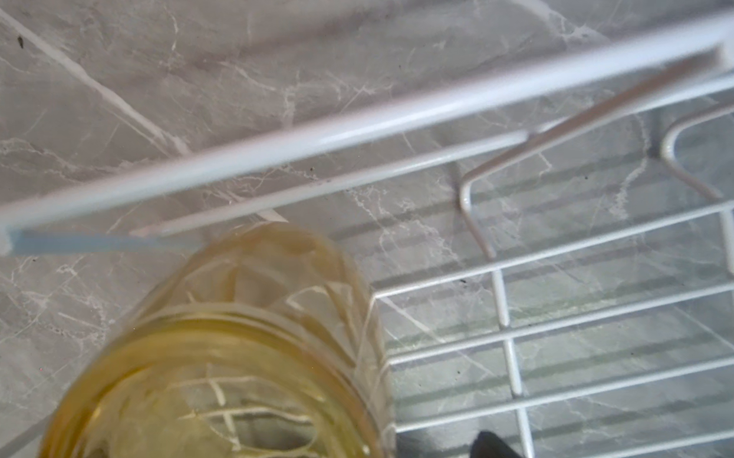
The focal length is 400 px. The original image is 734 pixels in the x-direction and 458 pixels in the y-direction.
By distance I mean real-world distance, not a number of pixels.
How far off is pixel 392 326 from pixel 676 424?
12.7cm

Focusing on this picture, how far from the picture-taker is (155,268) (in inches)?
6.49

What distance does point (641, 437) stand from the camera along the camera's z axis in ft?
0.662

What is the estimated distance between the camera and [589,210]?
0.190m

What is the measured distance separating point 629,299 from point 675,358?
3.1 centimetres

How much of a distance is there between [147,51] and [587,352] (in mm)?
227

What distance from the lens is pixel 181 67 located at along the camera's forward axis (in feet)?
0.526

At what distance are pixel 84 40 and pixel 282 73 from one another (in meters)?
0.089

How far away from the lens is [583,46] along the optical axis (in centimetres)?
18.4

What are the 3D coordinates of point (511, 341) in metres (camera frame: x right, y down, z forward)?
(0.060, 0.046, 0.190)

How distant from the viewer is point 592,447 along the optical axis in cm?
19.9

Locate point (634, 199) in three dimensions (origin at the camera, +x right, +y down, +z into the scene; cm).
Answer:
(10.7, -1.1, 19.2)

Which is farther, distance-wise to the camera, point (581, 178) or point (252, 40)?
point (581, 178)

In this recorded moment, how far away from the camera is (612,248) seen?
0.632ft

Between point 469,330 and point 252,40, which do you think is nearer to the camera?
point 252,40

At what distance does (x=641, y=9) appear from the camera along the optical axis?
0.612 feet

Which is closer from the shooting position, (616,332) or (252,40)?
(252,40)

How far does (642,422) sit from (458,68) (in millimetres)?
164

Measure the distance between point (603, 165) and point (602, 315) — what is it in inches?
2.35

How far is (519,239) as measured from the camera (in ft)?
0.614

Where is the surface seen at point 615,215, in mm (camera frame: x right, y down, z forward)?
(100, -5, 192)
